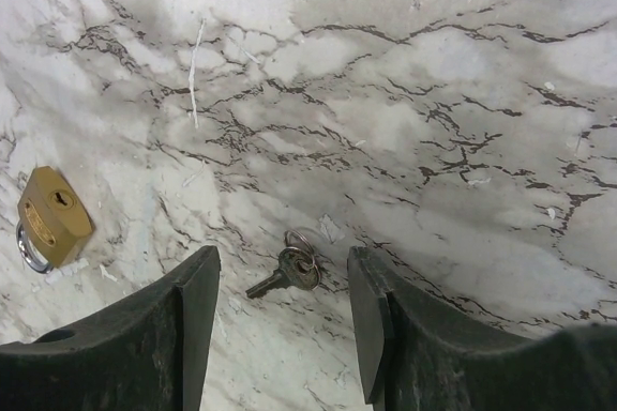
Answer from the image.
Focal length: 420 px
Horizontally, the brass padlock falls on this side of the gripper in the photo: left
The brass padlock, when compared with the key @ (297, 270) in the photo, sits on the left.
